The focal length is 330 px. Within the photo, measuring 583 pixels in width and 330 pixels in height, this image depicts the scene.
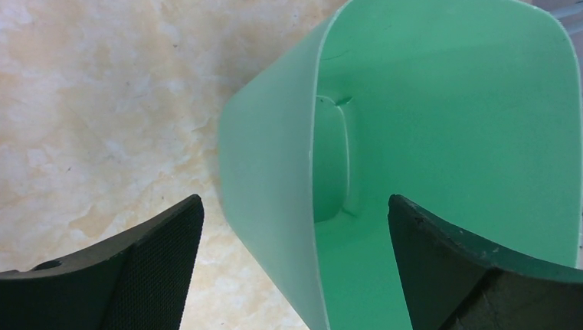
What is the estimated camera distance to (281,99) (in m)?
0.170

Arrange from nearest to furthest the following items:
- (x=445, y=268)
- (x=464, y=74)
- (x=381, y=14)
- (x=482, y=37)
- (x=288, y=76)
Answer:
(x=445, y=268)
(x=288, y=76)
(x=381, y=14)
(x=482, y=37)
(x=464, y=74)

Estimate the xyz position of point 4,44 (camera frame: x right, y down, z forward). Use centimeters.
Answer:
(-25.9, -10.8, 29.7)

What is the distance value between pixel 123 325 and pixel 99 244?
2.3cm

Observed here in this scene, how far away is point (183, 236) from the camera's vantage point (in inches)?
4.85

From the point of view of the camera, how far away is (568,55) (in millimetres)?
211

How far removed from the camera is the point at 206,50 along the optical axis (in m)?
0.369

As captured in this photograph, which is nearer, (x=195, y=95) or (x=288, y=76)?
(x=288, y=76)

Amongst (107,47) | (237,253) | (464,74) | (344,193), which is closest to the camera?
(464,74)

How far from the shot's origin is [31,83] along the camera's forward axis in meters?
0.307

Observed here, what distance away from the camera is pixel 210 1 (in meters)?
0.368

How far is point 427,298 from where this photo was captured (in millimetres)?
105

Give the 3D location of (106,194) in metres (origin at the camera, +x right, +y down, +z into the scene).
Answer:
(-0.188, 0.030, 0.337)

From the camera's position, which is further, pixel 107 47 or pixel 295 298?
pixel 107 47

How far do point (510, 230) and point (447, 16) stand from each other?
0.175 metres

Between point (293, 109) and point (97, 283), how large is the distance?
0.108 m

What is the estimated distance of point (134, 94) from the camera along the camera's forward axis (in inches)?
13.48

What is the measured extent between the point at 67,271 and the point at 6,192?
0.320 meters

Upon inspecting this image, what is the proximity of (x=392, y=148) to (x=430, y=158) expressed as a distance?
55mm

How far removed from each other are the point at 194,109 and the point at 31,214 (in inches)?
7.21

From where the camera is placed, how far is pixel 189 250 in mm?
131

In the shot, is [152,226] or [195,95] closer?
[152,226]

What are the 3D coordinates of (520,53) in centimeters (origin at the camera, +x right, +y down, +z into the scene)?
(16.2, -7.9, 22.9)
